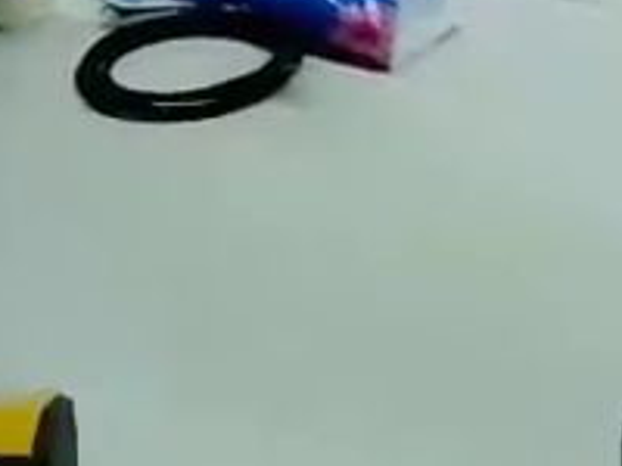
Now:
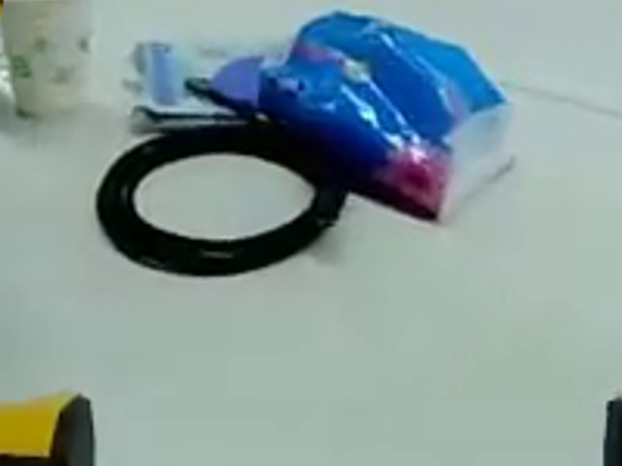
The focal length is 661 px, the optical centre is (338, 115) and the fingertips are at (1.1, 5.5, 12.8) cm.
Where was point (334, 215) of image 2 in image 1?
[292, 71]
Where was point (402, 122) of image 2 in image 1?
out of view
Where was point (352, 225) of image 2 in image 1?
[309, 78]
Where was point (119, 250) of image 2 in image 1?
[96, 110]
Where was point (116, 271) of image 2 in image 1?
[93, 132]
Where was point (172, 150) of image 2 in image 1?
[141, 36]
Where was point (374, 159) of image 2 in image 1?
[327, 23]
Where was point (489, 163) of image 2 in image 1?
[434, 25]
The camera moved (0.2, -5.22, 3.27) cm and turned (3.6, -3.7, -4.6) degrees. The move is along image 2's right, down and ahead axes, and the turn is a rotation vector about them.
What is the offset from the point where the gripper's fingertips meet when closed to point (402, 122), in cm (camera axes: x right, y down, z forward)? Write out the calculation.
Same point in image 1: out of view, so can't triangulate
Estimated depth ≈ 34.9 cm
Right of the camera = (x - centre x) * depth / focal length = (402 - 338) * 34.9 / 661 = 3.4 cm
Down from the camera = (y - centre y) * depth / focal length = (122 - 115) * 34.9 / 661 = 0.4 cm
From the fingertips = (right, down, depth) - fingertips = (3.4, 0.4, 34.9) - (1.1, 5.5, 12.8) = (2.3, -5.1, 22.1) cm
Between the fingers? no
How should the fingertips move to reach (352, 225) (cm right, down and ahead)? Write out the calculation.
Same point in image 1: (309, 78)
Lens distortion: small
Corrected for the turn = (309, 78) rotated by (-3.6, 3.7, 4.6) degrees = (353, 119)
Shift in y = 119 - 225 = -106 px
Pixels from centre = 119 - 115 = 4 px
Depth = (focal length * move down - pixels from centre * move ahead) / shift = (661 * (-5.22) - 4 * 3.27) / (-106) = (-3450.42 - 13.08) / (-106) = -3463.5 / (-106) = 32.7 cm
Right of the camera = (x - centre x) * depth / focal length = (352 - 338) * 32.7 / 661 = 0.7 cm
Down from the camera = (y - centre y) * depth / focal length = (225 - 115) * 32.7 / 661 = 5.4 cm
From the fingertips = (right, down, depth) - fingertips = (0.7, 5.4, 32.7) - (1.1, 5.5, 12.8) = (-0.4, -0.1, 19.9) cm
Between the fingers? no
